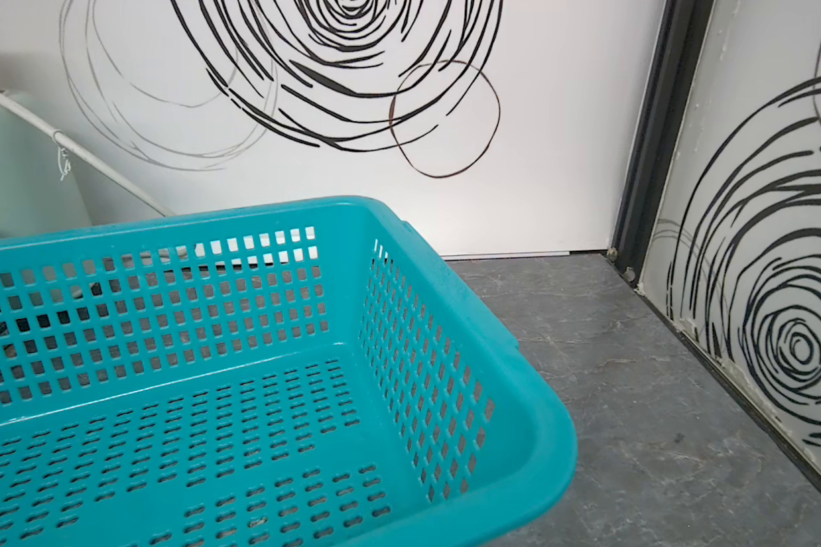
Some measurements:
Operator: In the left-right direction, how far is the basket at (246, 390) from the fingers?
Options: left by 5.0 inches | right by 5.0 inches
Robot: left by 5.0 inches
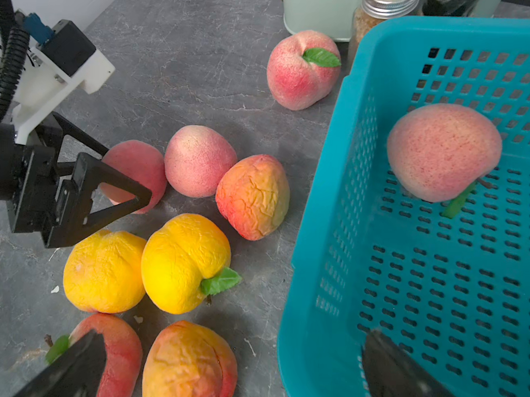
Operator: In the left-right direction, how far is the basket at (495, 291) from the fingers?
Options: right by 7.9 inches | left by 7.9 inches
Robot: right by 7.9 inches
